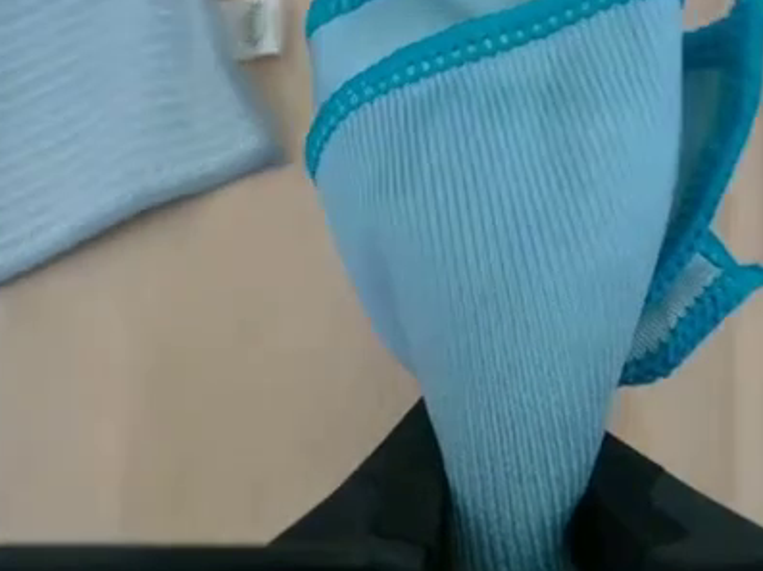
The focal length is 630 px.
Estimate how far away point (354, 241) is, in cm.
8.1
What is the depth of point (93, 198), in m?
0.228
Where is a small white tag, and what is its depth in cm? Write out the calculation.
Location: (252, 14)
Edges: (230, 31), (282, 20)
Apparent span = sqrt((282 - 230)^2 + (31 - 20)^2) = 53 px
True span ≈ 2.0 cm
Distance from the camera = focal length * true span / apparent span = 630 * 2.0 / 53 = 23.8 cm
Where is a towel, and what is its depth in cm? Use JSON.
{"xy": [25, 104], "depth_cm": 23.2}
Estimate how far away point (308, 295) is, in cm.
22.7
